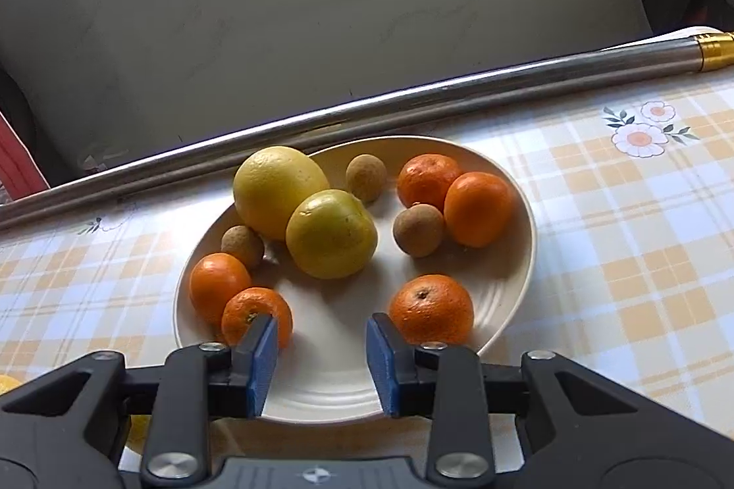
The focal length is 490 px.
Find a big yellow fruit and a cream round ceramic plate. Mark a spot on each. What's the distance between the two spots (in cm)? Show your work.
Big yellow fruit: at (274, 180), depth ~ 27.8 cm
Cream round ceramic plate: at (321, 382), depth ~ 22.2 cm
Offset in the image plane ~ 10.1 cm
Depth offset = 27.8 - 22.2 = 5.6 cm
Distance = sqrt(offset in the image plane**2 + depth offset**2) = sqrt(10.1**2 + 5.6**2) = 11.5 cm
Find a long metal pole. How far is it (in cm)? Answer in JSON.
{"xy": [702, 52], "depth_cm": 28.2}
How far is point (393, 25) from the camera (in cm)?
128.6
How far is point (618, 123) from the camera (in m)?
0.286
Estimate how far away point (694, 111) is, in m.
0.265
